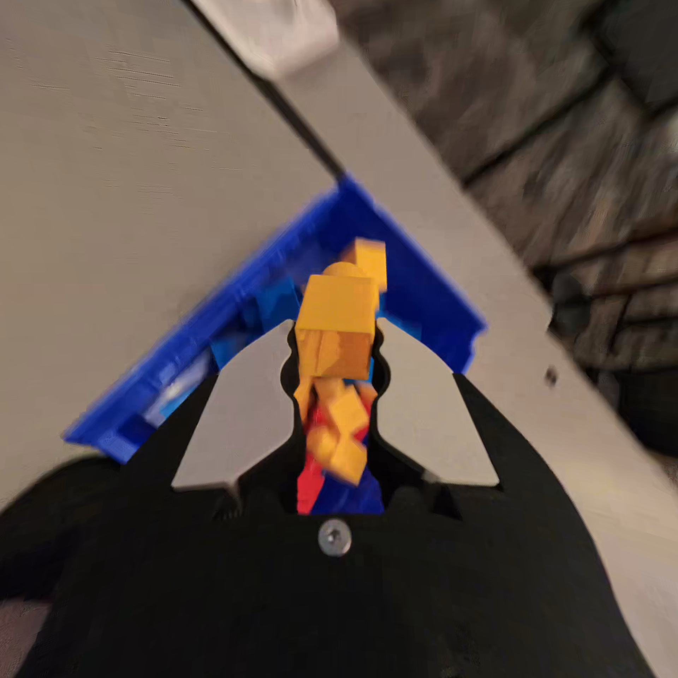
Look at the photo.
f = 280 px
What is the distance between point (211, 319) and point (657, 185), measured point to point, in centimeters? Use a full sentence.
Taking depth into account, point (211, 319) and point (657, 185) are 388 cm apart.

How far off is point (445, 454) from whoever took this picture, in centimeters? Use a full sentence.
From where the picture was taken, point (445, 454) is about 7 cm away.

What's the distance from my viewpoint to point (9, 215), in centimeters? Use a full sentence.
In camera coordinates, point (9, 215) has a depth of 24 cm.

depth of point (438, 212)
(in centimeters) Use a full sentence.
The estimated depth of point (438, 212) from the camera is 43 cm.

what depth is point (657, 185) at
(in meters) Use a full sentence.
In this image, the depth of point (657, 185) is roughly 2.47 m.

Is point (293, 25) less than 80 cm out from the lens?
yes

